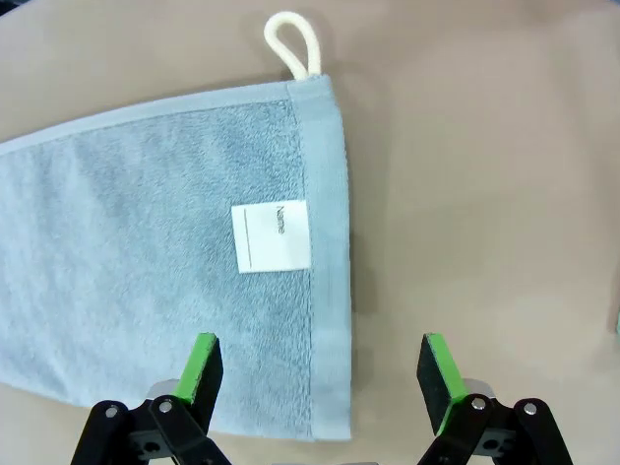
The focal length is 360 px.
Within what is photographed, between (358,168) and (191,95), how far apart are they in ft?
0.288

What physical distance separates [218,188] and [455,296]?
5.08 inches

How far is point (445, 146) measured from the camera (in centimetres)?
15.6

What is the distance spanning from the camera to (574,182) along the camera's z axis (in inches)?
6.05

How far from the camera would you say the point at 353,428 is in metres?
0.190

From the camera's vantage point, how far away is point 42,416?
0.215m

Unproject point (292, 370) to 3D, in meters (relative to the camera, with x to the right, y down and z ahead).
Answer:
(-0.009, 0.074, 0.182)

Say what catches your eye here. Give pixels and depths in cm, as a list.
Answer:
- white tag (271, 237): 16.7 cm

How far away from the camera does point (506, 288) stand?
168 millimetres

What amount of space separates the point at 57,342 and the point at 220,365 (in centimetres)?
14.9

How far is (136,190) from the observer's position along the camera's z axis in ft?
0.554

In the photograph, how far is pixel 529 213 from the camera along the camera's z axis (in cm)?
15.9

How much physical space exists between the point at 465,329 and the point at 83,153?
0.752ft

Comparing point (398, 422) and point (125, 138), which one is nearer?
point (125, 138)

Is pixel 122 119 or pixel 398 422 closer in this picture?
pixel 122 119

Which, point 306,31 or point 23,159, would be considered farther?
point 23,159

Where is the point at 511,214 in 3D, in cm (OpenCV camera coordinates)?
(10.1, -1.0, 16.0)

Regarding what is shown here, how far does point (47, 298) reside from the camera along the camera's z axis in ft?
0.613
